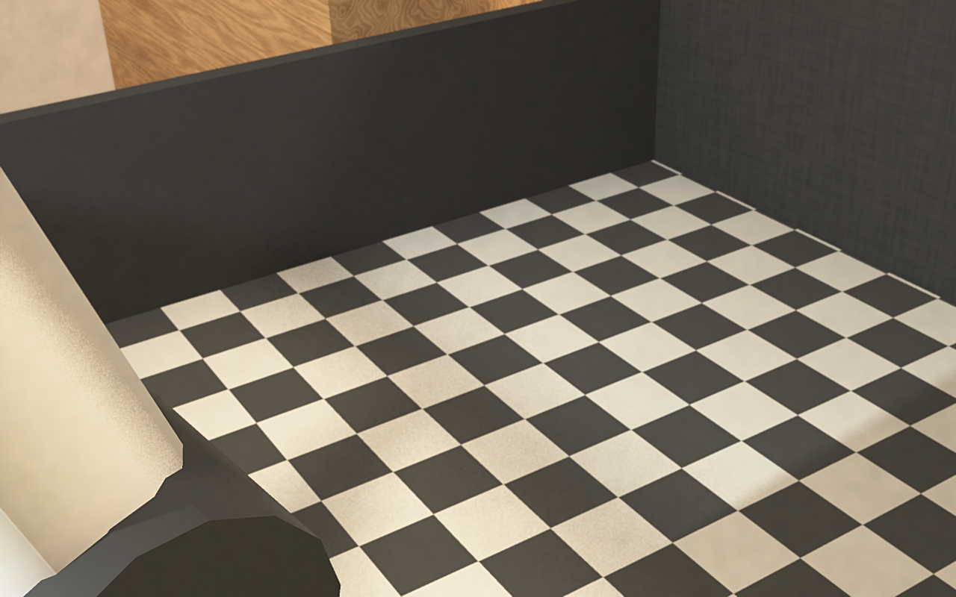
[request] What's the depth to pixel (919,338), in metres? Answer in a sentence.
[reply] From the viewpoint of this photo, pixel (919,338) is 0.834 m away.
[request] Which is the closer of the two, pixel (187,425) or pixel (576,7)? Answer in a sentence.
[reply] In the comparison between pixel (187,425) and pixel (576,7), the closer to the camera is pixel (187,425).
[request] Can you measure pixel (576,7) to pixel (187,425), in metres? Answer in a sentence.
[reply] Measured point to point, pixel (576,7) and pixel (187,425) are 0.704 m apart.
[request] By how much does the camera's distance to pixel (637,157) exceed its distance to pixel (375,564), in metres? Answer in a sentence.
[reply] The camera's distance to pixel (637,157) is greater than its distance to pixel (375,564) by 0.470 m.
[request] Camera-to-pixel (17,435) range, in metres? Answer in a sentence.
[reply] Seen from the camera, pixel (17,435) lies at a depth of 0.291 m.
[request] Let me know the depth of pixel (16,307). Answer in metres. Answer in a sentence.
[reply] In camera coordinates, pixel (16,307) has a depth of 0.283 m.
